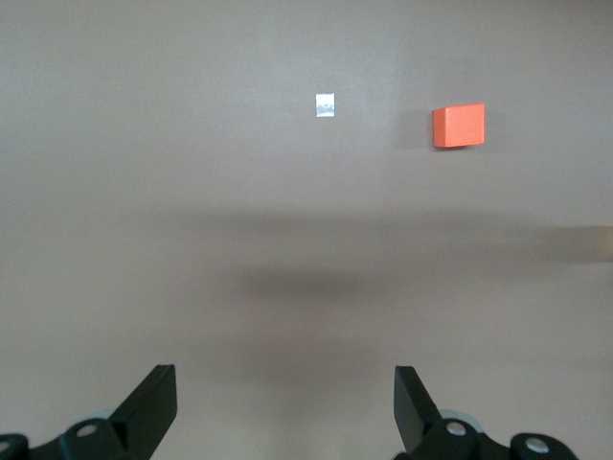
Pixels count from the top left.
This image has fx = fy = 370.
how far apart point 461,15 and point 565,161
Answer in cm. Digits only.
24.7

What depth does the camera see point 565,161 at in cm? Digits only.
51.8

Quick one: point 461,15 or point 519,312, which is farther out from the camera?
point 519,312

